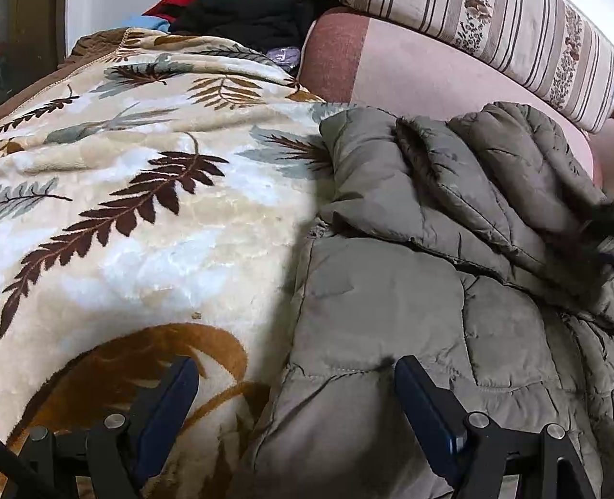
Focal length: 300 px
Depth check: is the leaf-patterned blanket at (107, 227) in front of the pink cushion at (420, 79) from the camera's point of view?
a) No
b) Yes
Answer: b
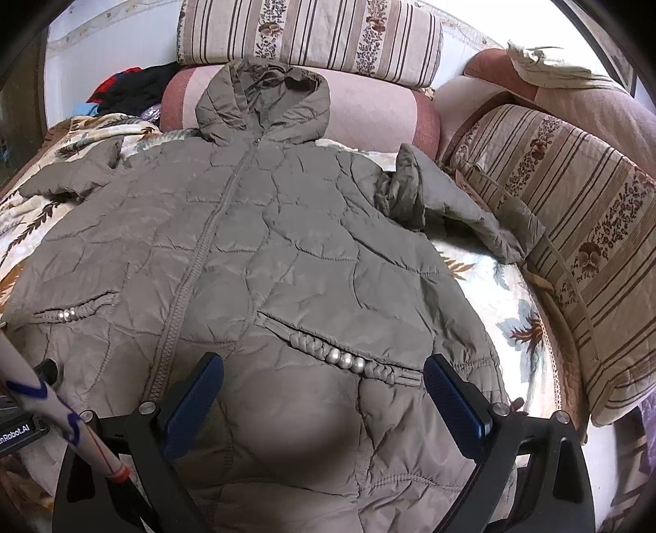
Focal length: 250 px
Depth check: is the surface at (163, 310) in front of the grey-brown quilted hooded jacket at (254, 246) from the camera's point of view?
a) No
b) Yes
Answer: b
